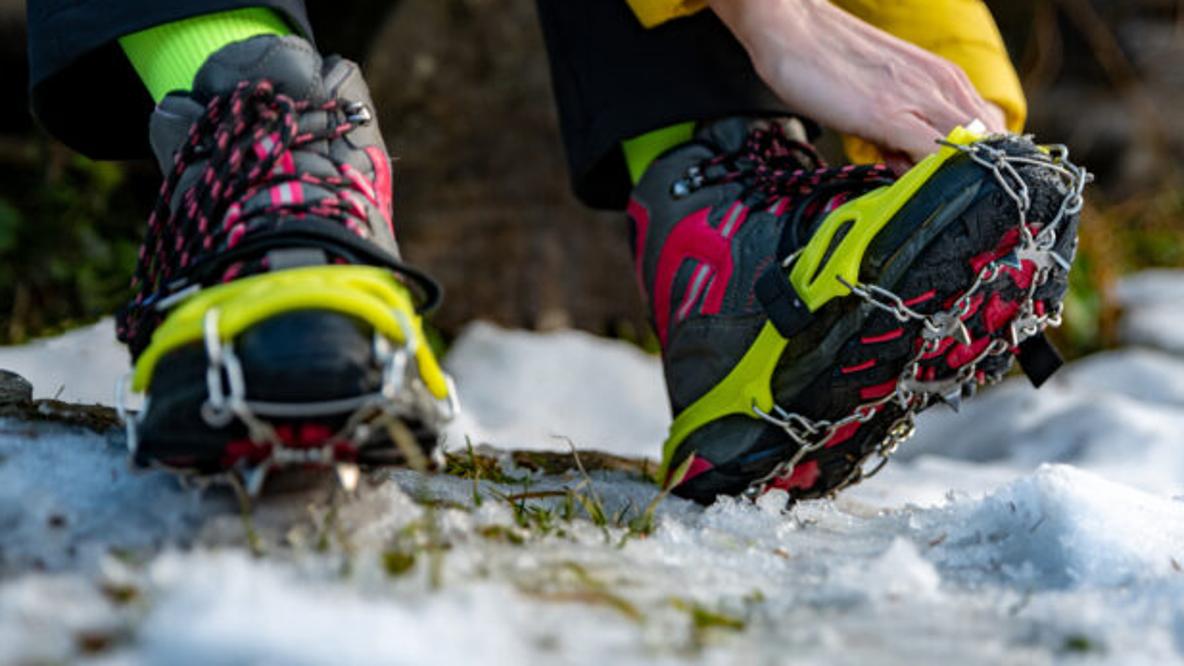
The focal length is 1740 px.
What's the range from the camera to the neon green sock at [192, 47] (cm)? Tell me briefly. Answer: Estimated at 75.2 cm.
